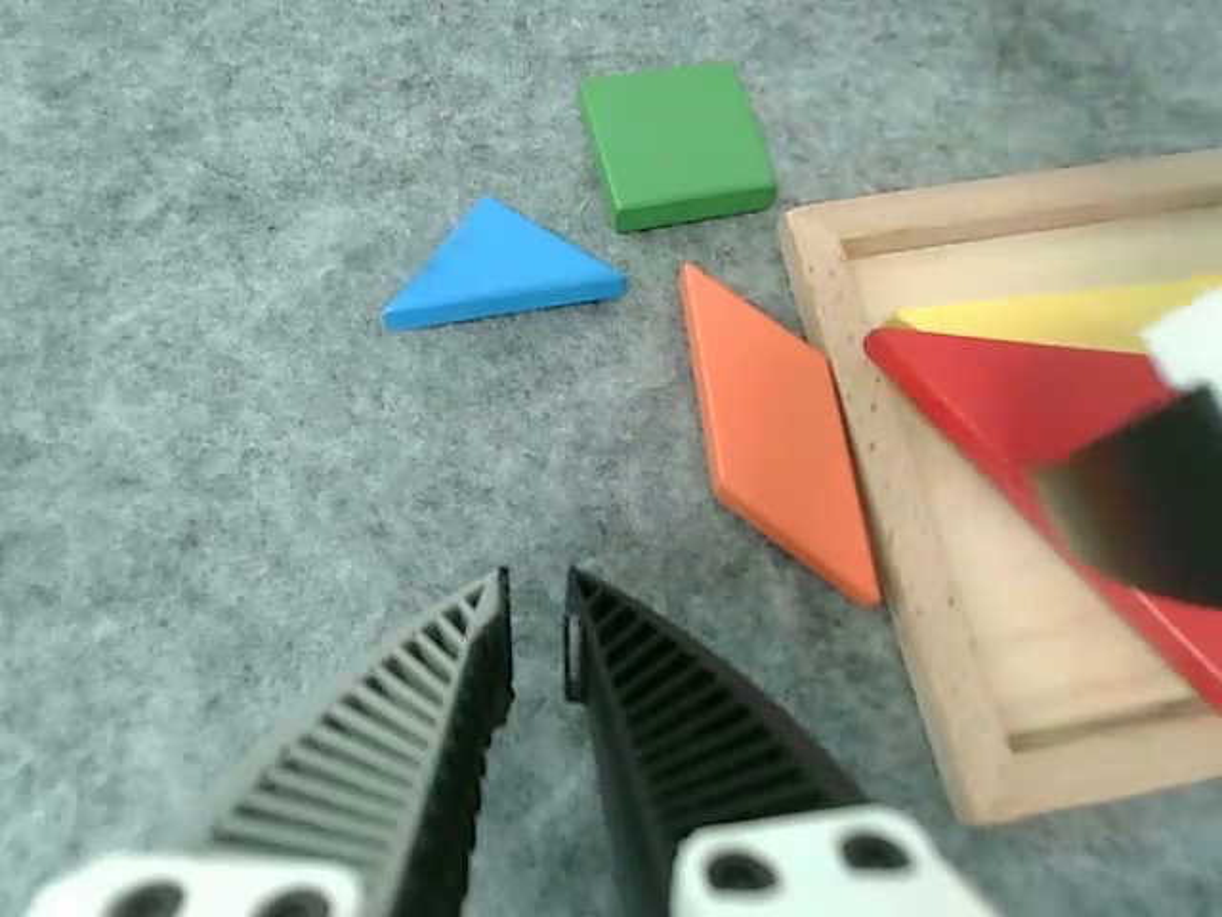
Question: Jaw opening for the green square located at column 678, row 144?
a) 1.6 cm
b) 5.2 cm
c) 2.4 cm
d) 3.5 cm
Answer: d

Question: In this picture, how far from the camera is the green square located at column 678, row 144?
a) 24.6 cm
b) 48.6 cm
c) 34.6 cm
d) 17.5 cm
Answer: d

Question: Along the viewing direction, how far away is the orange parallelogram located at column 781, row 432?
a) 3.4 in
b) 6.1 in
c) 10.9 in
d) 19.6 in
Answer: b

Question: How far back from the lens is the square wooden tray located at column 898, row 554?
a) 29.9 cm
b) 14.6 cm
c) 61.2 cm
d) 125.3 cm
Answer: b

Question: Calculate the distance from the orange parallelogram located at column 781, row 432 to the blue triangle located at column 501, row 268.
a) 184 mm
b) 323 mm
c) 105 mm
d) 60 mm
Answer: d

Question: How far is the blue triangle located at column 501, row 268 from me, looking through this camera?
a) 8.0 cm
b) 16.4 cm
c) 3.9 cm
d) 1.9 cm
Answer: b

